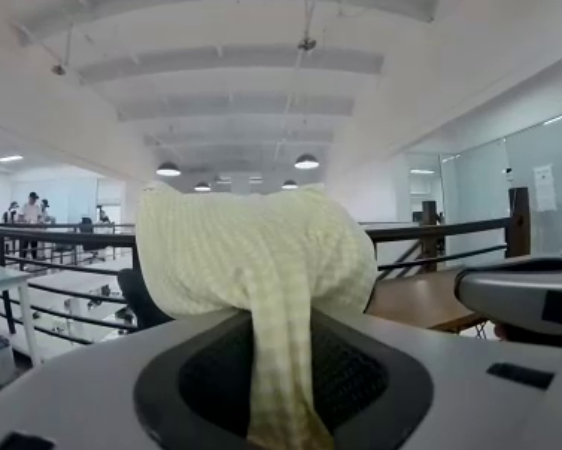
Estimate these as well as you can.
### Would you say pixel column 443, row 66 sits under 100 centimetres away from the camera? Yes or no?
No

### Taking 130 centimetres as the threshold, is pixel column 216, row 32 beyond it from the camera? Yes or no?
Yes

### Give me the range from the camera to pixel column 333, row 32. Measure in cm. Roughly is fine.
Looks like 241 centimetres.

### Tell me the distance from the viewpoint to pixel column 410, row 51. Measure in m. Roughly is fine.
2.47 metres or so.

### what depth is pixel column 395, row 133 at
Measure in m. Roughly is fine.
I'd say 3.39 metres.

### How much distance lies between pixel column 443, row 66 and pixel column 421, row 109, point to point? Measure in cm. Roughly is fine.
71 centimetres

